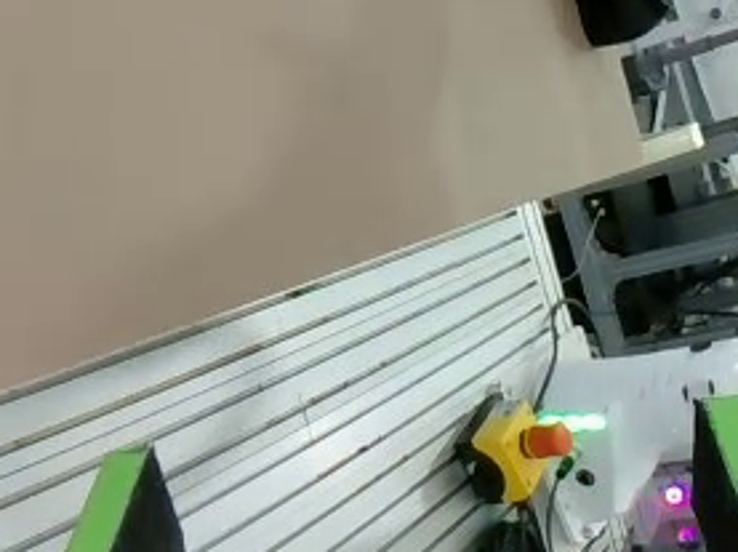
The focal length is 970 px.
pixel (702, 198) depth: 296.7 centimetres
